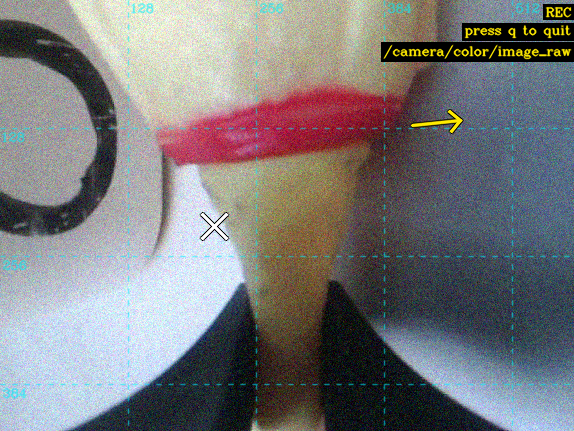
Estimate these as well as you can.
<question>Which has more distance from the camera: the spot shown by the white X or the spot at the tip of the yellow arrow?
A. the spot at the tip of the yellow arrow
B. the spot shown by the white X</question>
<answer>B</answer>
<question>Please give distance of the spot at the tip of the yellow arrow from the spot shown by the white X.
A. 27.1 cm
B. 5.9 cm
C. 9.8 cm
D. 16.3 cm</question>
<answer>C</answer>
